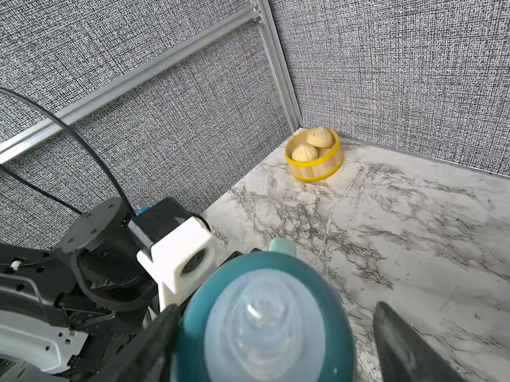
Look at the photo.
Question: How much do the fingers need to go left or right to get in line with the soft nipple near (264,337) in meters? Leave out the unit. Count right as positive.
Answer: -0.005

